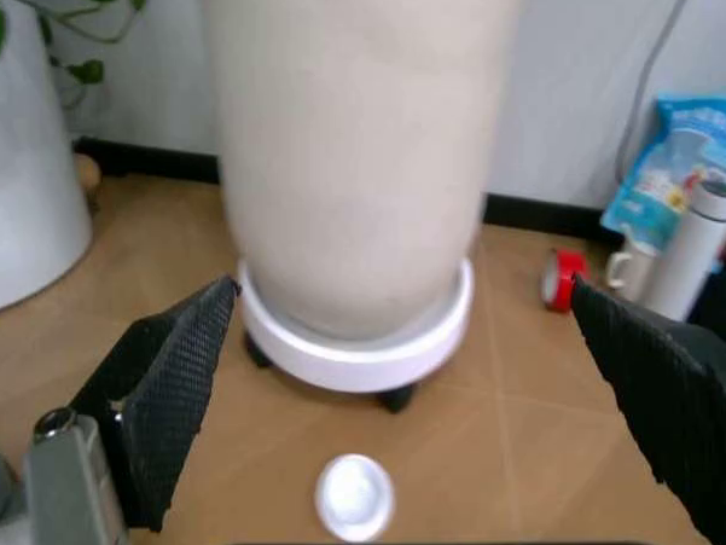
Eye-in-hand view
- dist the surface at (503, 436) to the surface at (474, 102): 387 mm
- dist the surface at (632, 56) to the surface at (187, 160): 1073 mm
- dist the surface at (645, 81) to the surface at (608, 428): 565 mm
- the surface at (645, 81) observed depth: 808 mm
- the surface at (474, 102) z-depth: 380 mm
